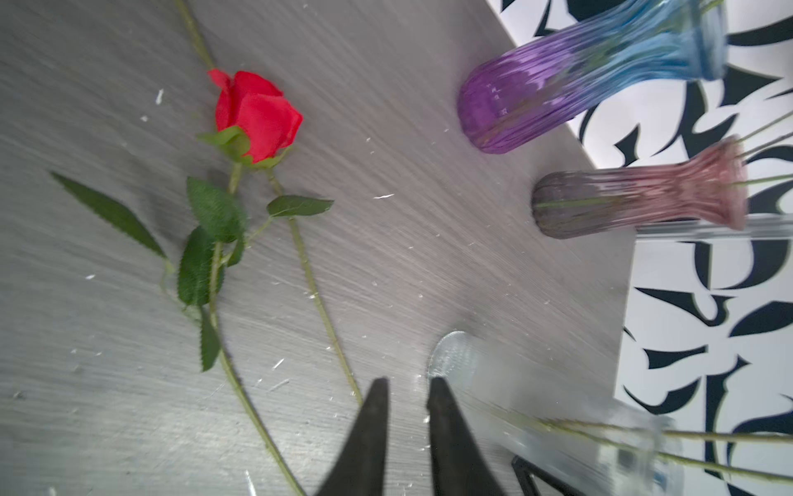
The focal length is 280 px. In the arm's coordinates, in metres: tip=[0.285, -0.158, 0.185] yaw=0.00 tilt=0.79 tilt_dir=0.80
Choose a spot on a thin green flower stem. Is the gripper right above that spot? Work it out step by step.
Thin green flower stem: pixel (271, 174)
Where the gripper would land: (284, 314)
Offset right in the picture ≈ -0.014 m
Offset up in the picture ≈ 0.110 m
Picture right, in the arm's axes = (cos(yaw), sin(yaw)) = (cos(0.00), sin(0.00)) = (1.000, 0.000)
Picture up, in the arm's axes = (-sin(yaw), cos(yaw)) = (0.000, 1.000)
Move = offset right · picture right + offset up · picture up = -0.014 · (1.000, 0.000) + 0.110 · (0.000, 1.000) = (-0.014, 0.110) m
Goal = tip + move = (0.285, -0.158) + (-0.014, 0.110) = (0.271, -0.048) m
Distance to move = √((-0.014)² + 0.110²) = 0.111 m
Lined up (within 0.02 m)? 0.111 ≥ 0.02, so no
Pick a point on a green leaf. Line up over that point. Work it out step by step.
Green leaf: pixel (105, 207)
Where the gripper would land: (284, 314)
Offset right in the picture ≈ -0.106 m
Offset up in the picture ≈ 0.072 m
Picture right, in the arm's axes = (cos(yaw), sin(yaw)) = (cos(0.00), sin(0.00)) = (1.000, 0.000)
Picture up, in the arm's axes = (-sin(yaw), cos(yaw)) = (0.000, 1.000)
Move = offset right · picture right + offset up · picture up = -0.106 · (1.000, 0.000) + 0.072 · (0.000, 1.000) = (-0.106, 0.072) m
Goal = tip + move = (0.285, -0.158) + (-0.106, 0.072) = (0.179, -0.086) m
Distance to move = √((-0.106)² + 0.072²) = 0.128 m
Already lined up (within 0.02 m)? 0.128 ≥ 0.02, so no
